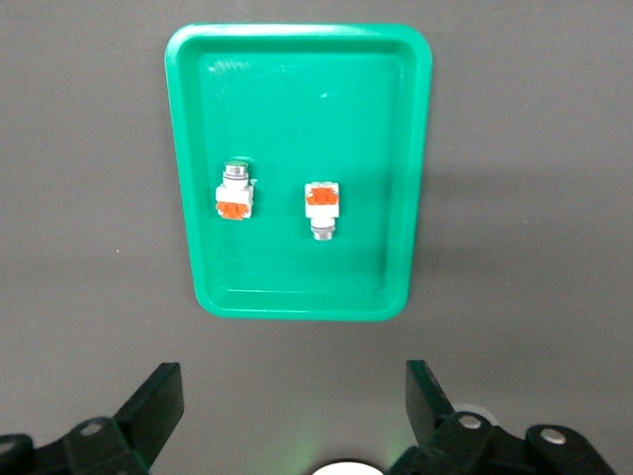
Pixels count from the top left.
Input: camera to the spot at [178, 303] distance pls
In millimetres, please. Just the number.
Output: 516
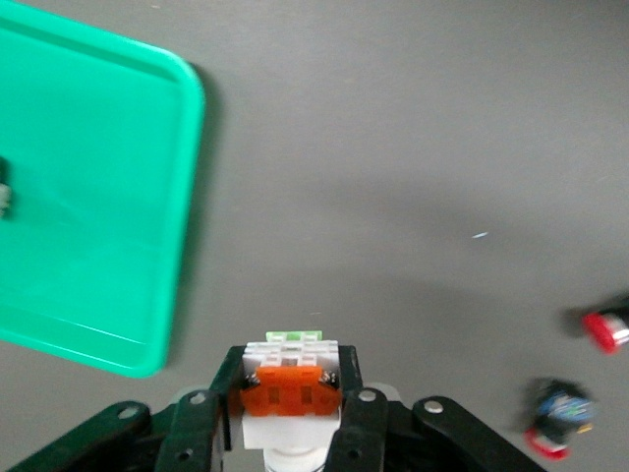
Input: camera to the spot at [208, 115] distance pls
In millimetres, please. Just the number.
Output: 330
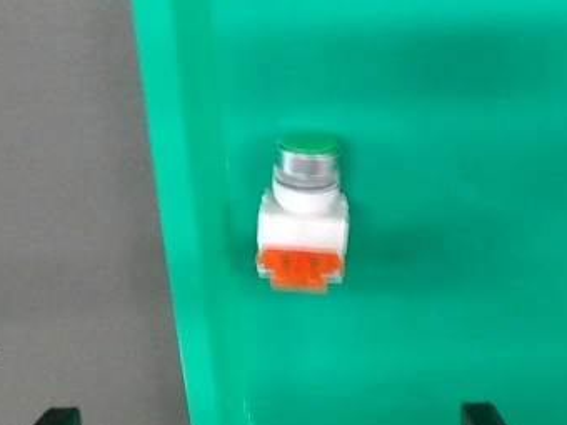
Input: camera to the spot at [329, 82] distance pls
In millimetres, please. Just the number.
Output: 266
